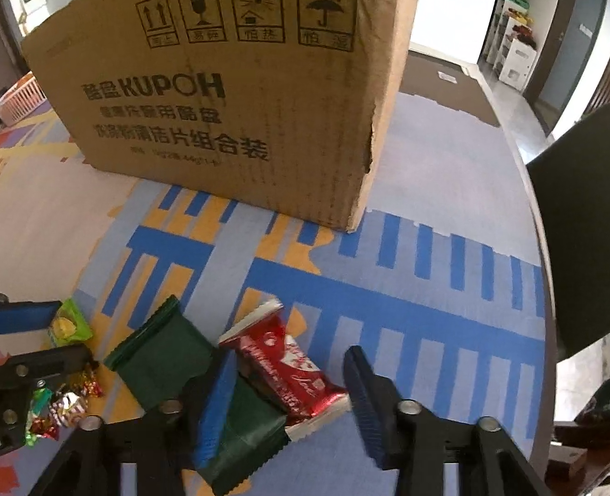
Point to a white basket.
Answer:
(20, 96)

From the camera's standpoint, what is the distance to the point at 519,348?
12.8 centimetres

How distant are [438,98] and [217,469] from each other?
0.37 metres

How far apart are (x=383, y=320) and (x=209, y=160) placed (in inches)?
4.94

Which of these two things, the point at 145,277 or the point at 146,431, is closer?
the point at 146,431

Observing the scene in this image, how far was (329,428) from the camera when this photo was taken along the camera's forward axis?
4.37 inches

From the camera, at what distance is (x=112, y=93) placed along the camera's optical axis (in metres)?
0.11

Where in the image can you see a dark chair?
(598, 236)

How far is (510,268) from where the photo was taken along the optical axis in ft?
0.51

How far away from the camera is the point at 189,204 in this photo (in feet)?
0.58

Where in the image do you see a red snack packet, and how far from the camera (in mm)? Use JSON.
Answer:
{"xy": [280, 350], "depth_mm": 116}

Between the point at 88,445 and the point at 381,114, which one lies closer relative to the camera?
the point at 88,445

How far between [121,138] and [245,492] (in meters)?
0.21

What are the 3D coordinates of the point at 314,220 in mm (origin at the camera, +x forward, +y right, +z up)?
(162, 6, 16)

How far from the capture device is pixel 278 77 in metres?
0.09

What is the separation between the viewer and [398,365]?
4.98 inches

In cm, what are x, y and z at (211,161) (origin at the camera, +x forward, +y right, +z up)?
(14.4, -5.0, 4.8)

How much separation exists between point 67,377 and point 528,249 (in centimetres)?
31.1

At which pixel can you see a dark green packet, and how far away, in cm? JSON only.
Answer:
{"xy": [161, 364], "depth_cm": 11.3}

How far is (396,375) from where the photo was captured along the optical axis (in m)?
0.12

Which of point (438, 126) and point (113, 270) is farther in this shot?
point (438, 126)
